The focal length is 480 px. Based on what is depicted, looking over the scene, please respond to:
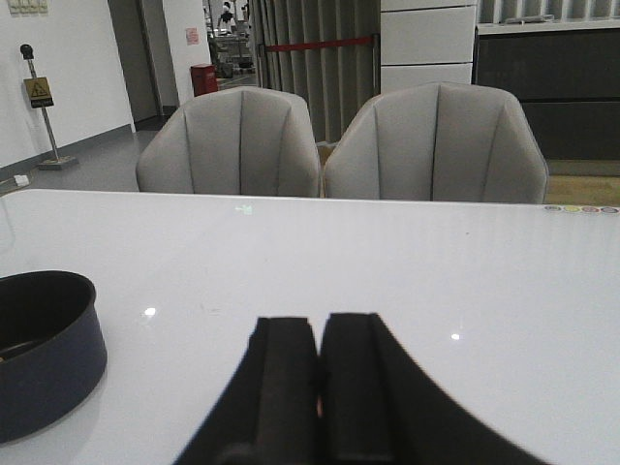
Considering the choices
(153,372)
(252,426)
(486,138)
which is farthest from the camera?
(486,138)

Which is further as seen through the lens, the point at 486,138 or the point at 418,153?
the point at 418,153

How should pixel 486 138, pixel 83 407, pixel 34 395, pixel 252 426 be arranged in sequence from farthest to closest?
pixel 486 138 → pixel 83 407 → pixel 34 395 → pixel 252 426

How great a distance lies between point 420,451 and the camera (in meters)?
0.07

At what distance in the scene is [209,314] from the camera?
0.59m

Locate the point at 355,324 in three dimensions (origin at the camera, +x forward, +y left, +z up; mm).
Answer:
(121, -12, -26)

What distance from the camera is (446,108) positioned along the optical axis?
3.686ft

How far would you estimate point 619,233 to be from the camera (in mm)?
704

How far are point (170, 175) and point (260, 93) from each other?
0.32 metres

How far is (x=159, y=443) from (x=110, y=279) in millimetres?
333

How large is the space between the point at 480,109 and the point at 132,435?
3.143 feet

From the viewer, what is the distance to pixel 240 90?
4.207 feet

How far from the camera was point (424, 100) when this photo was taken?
114.3cm

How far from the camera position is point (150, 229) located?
854 millimetres

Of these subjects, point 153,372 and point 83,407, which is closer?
point 83,407

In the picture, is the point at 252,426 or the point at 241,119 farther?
the point at 241,119

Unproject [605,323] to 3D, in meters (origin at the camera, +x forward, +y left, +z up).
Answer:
(0.523, -0.324, -0.111)

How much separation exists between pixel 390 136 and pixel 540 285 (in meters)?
0.62

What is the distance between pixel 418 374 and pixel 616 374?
458mm

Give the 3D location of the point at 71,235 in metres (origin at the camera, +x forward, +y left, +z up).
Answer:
(0.844, 0.415, -0.026)

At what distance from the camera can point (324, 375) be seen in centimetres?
10.2

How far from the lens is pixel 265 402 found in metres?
0.09

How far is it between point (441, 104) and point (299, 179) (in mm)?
378
